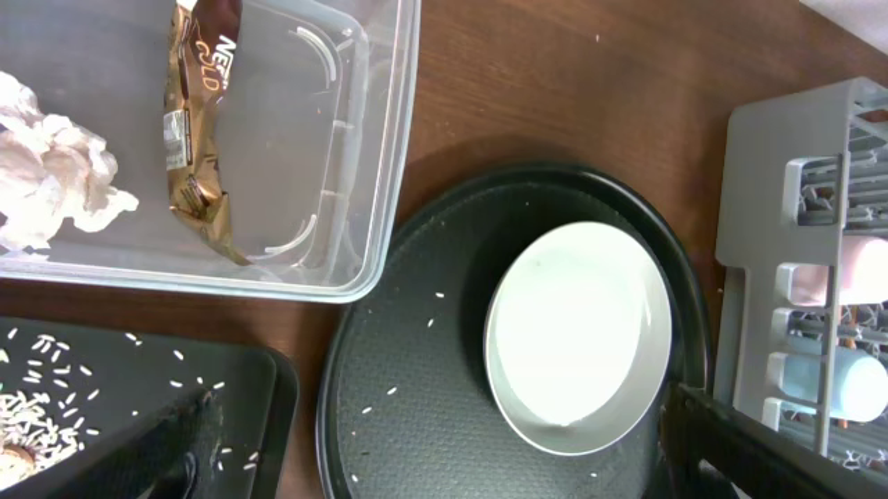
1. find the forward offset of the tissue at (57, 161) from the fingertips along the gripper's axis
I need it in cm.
The tissue at (57, 161) is 13.4cm ahead.
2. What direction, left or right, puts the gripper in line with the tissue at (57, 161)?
Left, as far as I can tell.
